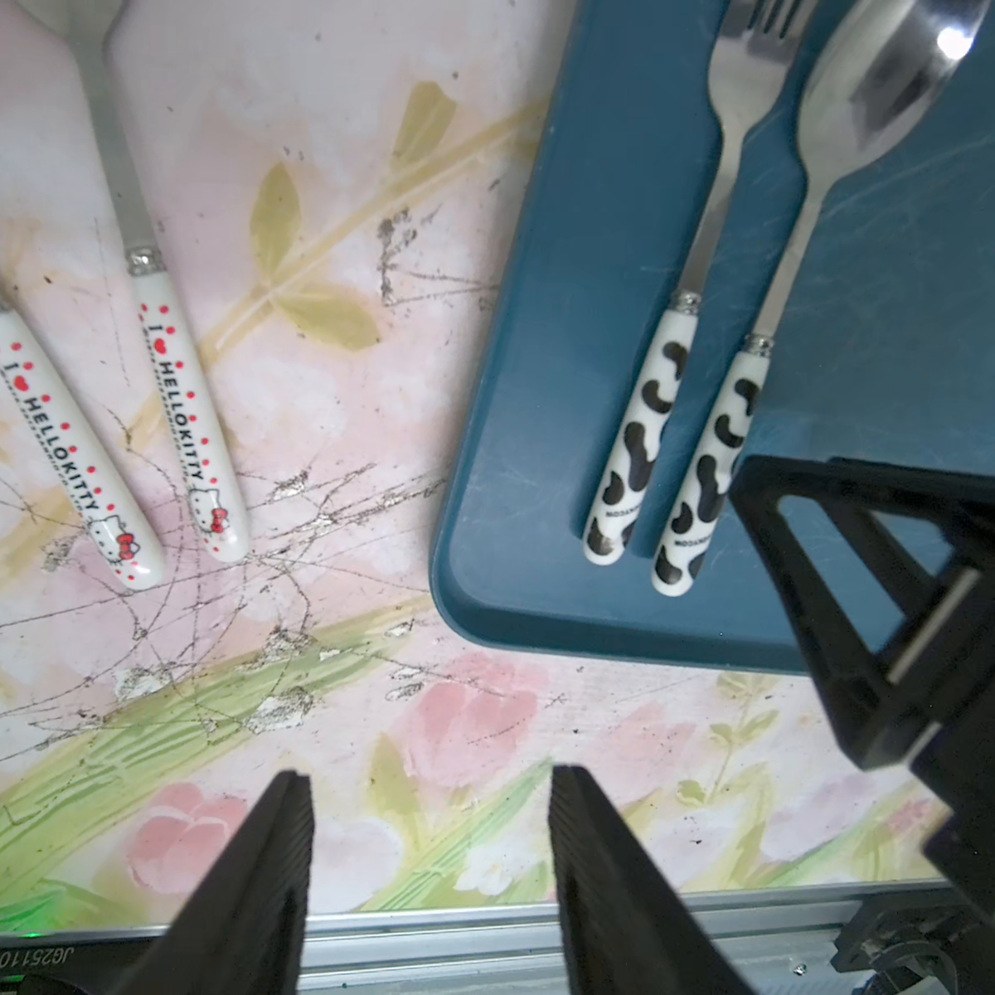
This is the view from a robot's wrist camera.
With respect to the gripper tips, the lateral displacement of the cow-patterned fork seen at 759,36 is 8.4 cm to the right.
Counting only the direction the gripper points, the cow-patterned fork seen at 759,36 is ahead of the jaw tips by 11.5 cm.
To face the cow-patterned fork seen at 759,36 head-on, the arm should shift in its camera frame up.
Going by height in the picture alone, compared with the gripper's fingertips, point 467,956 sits lower.
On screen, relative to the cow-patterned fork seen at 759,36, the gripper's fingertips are lower.
